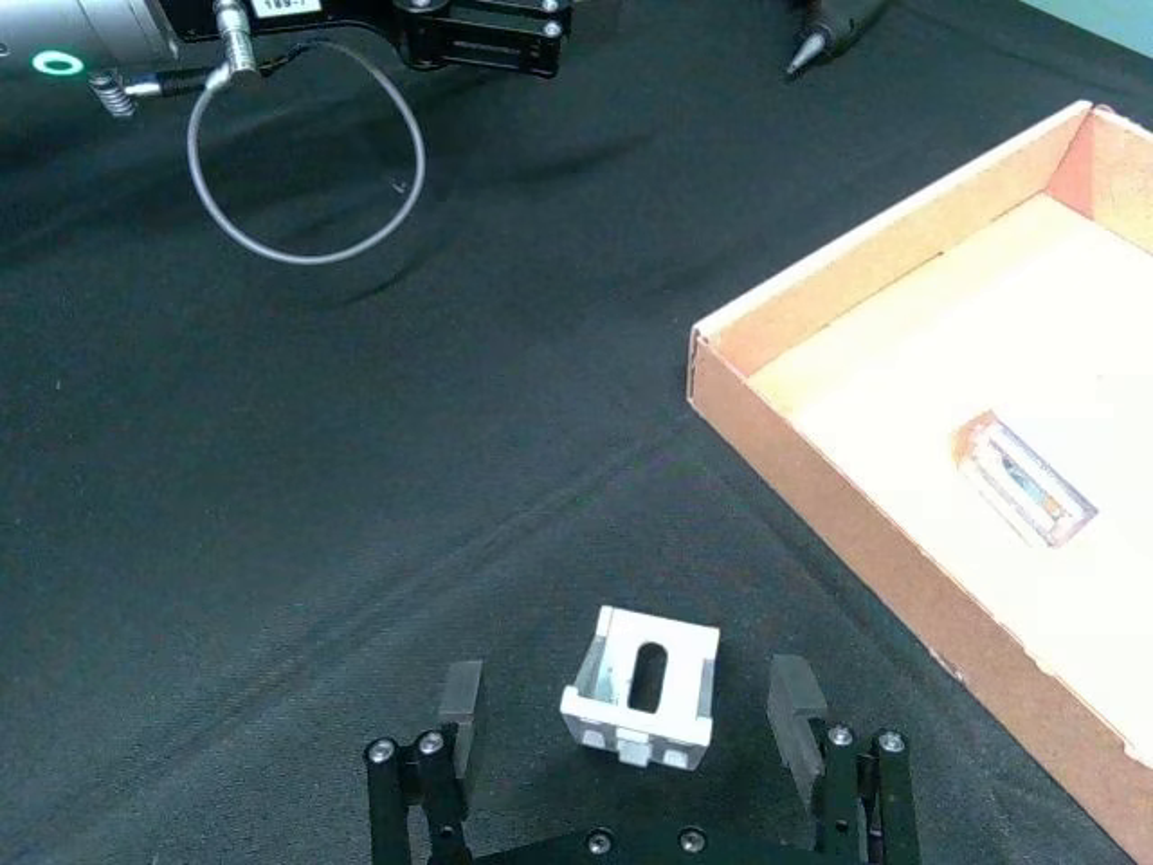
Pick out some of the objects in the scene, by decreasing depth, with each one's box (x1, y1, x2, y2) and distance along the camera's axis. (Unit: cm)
cardboard box: [688, 103, 1153, 863]; 26.0 cm
white plastic bracket: [560, 606, 719, 769]; 16.4 cm

